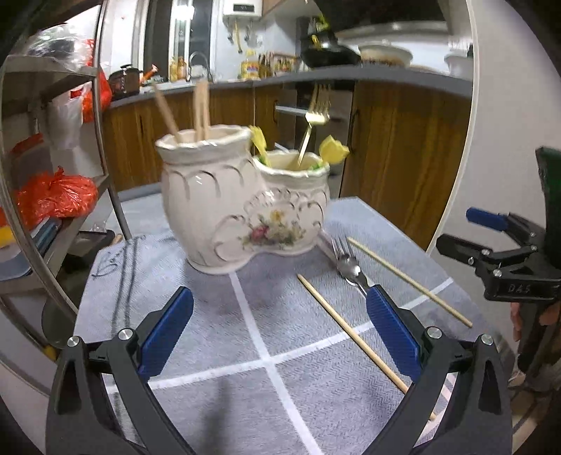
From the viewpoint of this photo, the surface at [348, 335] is 0.161 m away.
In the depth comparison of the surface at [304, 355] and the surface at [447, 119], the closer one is the surface at [304, 355].
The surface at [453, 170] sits 0.338 m from the camera.
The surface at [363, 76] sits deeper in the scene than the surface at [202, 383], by 0.341 m.
